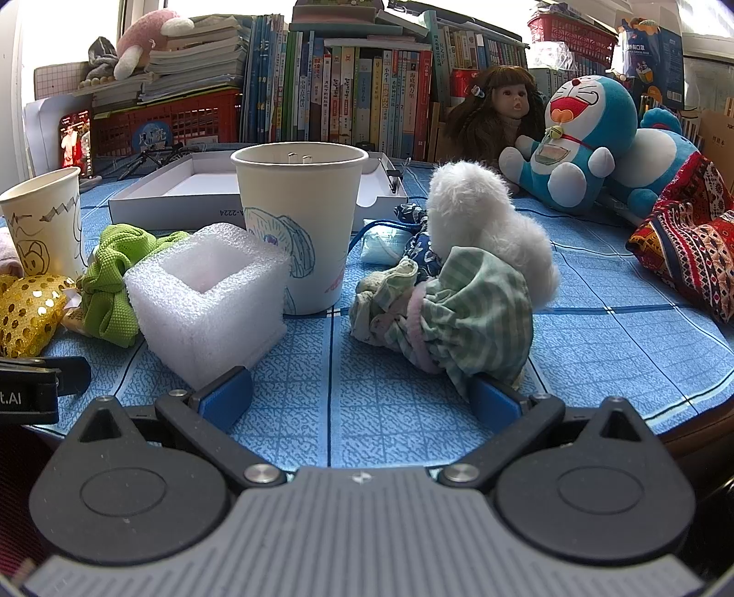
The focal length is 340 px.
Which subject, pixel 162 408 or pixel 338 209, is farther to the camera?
pixel 338 209

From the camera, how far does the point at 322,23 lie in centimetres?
49.2

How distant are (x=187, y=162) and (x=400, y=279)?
435 mm

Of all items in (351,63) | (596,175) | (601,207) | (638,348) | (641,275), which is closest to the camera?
(638,348)

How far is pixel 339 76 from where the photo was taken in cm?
55.9

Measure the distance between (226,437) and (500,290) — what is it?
0.111 m

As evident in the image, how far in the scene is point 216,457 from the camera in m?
0.060

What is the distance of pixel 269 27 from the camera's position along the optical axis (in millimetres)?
466

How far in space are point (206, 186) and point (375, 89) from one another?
1.269ft

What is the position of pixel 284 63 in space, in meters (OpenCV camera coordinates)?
(-0.145, -0.423, 0.520)

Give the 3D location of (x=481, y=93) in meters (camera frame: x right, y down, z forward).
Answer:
(0.203, -0.340, 0.490)

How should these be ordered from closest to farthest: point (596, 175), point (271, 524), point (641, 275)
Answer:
1. point (271, 524)
2. point (641, 275)
3. point (596, 175)

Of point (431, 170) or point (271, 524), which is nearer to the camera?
point (271, 524)

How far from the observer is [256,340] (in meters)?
0.149

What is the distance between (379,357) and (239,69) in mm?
595

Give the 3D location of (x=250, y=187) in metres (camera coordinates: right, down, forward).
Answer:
(-0.056, -0.052, 0.157)

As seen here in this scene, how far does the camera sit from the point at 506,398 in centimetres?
10.3

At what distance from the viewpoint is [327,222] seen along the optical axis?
169 mm

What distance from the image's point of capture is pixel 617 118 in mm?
322

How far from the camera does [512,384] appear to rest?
15.5cm

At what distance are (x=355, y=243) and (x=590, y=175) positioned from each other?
0.340 m

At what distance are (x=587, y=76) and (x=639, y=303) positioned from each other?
0.371m

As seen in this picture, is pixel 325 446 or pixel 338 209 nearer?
pixel 325 446
